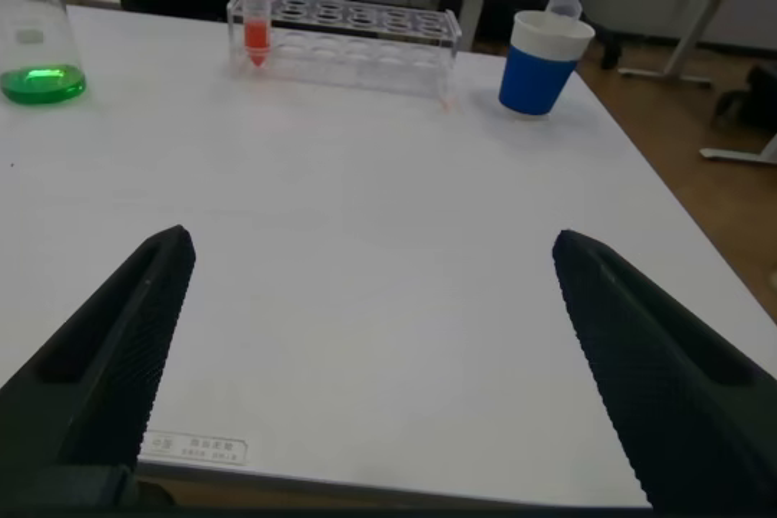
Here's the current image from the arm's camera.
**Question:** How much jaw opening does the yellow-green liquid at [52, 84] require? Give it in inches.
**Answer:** 1.2 inches

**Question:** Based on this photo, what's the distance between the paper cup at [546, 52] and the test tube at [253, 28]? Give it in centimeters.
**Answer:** 29.2 centimeters

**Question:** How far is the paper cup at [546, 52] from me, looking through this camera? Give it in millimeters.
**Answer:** 446 millimeters

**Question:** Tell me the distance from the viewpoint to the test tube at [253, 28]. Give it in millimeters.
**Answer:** 481 millimeters

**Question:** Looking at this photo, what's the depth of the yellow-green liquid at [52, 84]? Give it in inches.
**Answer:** 16.5 inches

